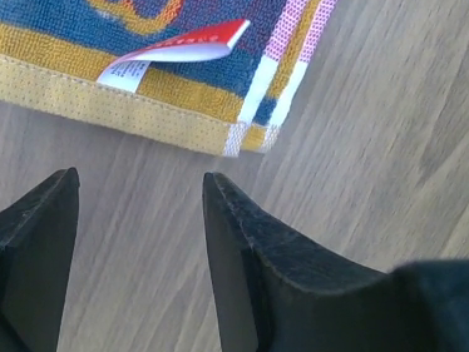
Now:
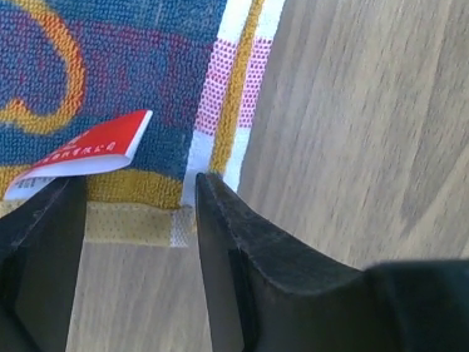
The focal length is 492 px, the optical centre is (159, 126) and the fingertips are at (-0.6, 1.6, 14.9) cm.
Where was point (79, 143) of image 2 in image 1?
[181, 37]
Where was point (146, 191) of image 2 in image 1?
[211, 104]
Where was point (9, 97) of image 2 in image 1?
out of view
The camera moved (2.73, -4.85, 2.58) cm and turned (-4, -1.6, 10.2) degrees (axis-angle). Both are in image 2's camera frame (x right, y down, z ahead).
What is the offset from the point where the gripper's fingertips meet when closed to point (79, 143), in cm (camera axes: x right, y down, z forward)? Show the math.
Match in image 1: (181, 37)
Lens distortion: small
Without the rotation = (181, 37) rotated by (4, 1.6, -10.2) degrees = (176, -3)
Shift in y = -3 - 143 = -146 px
Pixels from centre = -3 - 126 = -129 px
Depth = (focal length * move down - pixels from centre * move ahead) / shift = (492 * (-4.85) - (-129) * 2.58) / (-146) = (-2386.2 - (-332.82)) / (-146) = -2053.38 / (-146) = 14.1 cm
Right of the camera = (x - centre x) * depth / focal length = (79 - 159) * 14.1 / 492 = -2.3 cm
Down from the camera = (y - centre y) * depth / focal length = (143 - 126) * 14.1 / 492 = 0.5 cm
From the fingertips = (right, down, depth) - fingertips = (-2.3, 0.5, 14.1) - (-0.6, 1.6, 14.9) = (-1.7, -1.1, -0.8) cm
Is that point where the fingertips would close? maybe
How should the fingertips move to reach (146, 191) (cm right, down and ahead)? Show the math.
Match in image 1: (211, 104)
Lens distortion: small
Without the rotation = (211, 104) rotated by (4, 1.6, -10.2) degrees = (217, 59)
Shift in y = 59 - 191 = -132 px
Pixels from centre = 59 - 126 = -67 px
Depth = (focal length * move down - pixels from centre * move ahead) / shift = (492 * (-4.85) - (-67) * 2.58) / (-132) = (-2386.2 - (-172.86)) / (-132) = -2213.34 / (-132) = 16.8 cm
Right of the camera = (x - centre x) * depth / focal length = (146 - 159) * 16.8 / 492 = -0.4 cm
Down from the camera = (y - centre y) * depth / focal length = (191 - 126) * 16.8 / 492 = 2.2 cm
From the fingertips = (right, down, depth) - fingertips = (-0.4, 2.2, 16.8) - (-0.6, 1.6, 14.9) = (0.2, 0.6, 1.9) cm
Is that point where the fingertips would close? no
